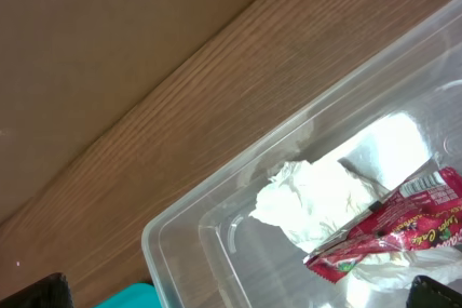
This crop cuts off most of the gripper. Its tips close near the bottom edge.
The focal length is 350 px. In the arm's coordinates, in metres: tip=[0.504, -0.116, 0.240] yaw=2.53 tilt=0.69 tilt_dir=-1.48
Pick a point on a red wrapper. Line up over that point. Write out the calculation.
Red wrapper: at (431, 215)
Going straight down, the gripper lands at: (357, 229)
Error right in the image ≈ 0.049 m
Error up in the image ≈ 0.011 m
Image right, in the arm's axes = (cos(yaw), sin(yaw)) = (cos(2.53), sin(2.53)) = (-0.819, 0.574)
Image up, in the arm's axes = (-sin(yaw), cos(yaw)) = (-0.574, -0.819)
Move = error right * image right + error up * image up = 0.049 * (-0.819, 0.574) + 0.011 * (-0.574, -0.819) = (-0.046, 0.019) m
New position = tip + move = (0.504, -0.116) + (-0.046, 0.019) = (0.458, -0.097) m
Length of the move = sqrt((-0.046)^2 + 0.019^2) = 0.050 m
Lined up already (within 0.02 m)? 0.050 >= 0.02, so no
